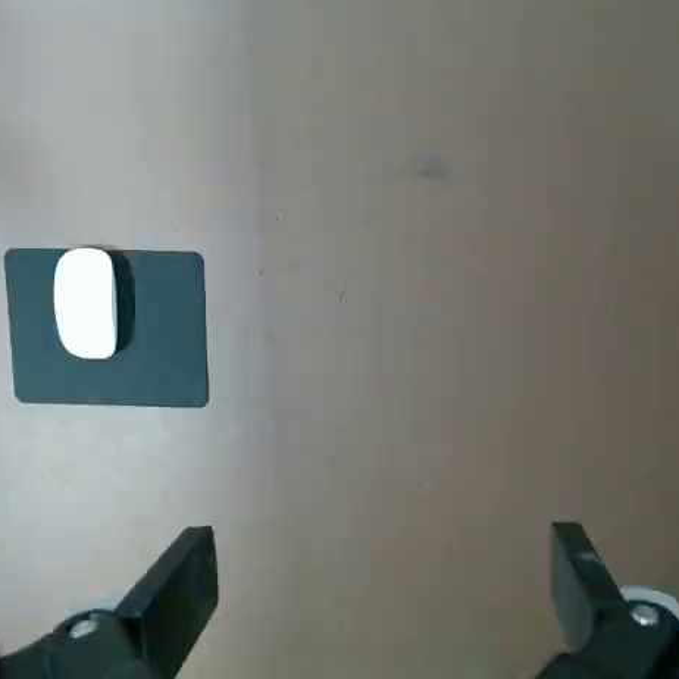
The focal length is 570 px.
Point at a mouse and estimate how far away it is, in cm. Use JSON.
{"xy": [88, 302], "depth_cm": 57.2}
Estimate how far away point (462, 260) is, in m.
0.573
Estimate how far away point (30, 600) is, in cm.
63.3
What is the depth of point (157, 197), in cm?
57.2
